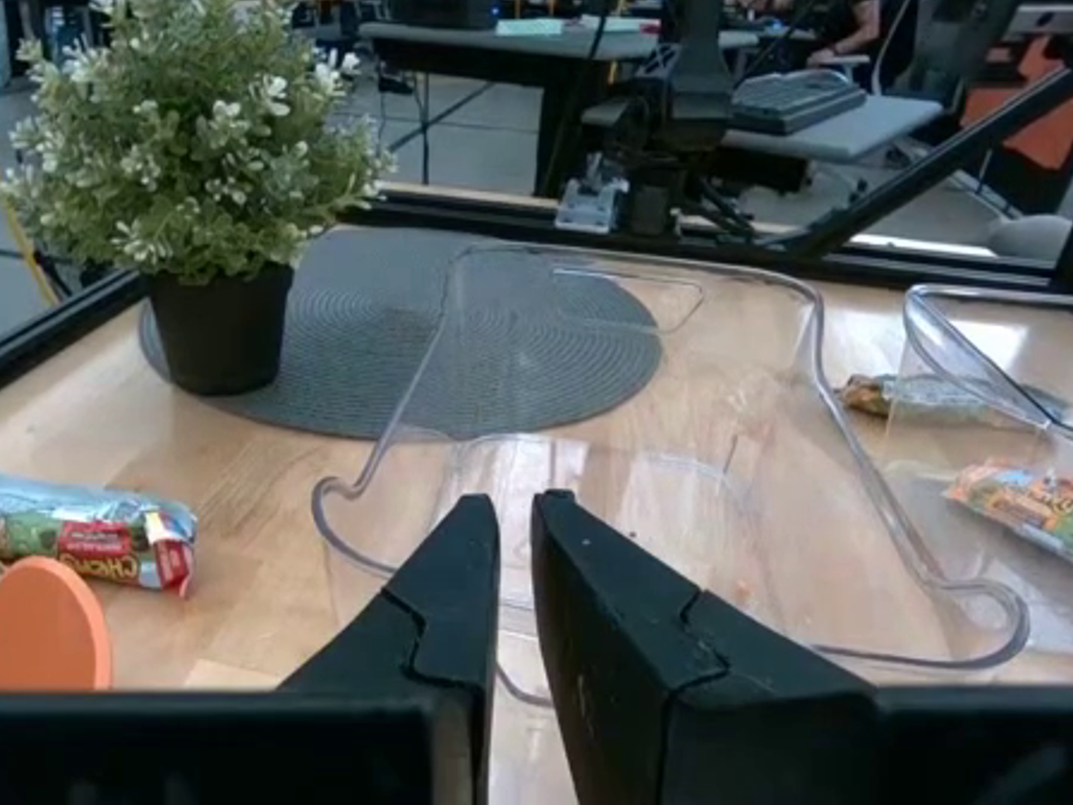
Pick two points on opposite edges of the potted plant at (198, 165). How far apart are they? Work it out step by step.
Actual span ≈ 14.6 cm
Edge pixels: (96, 265), (312, 55)
Span in pixels = √((312 - 96)² + (265 - 55)²) = 301 px
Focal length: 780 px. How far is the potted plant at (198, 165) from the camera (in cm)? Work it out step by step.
Depth = focal length · actual span / span in pixels = 780 · 14.6 / 301 = 37.8 cm
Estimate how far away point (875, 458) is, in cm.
44.0
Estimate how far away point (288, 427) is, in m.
0.441
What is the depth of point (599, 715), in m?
0.076
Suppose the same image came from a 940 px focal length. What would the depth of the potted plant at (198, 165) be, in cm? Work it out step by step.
Depth = focal length · actual span / span in pixels = 940 · 14.6 / 301 = 45.6 cm
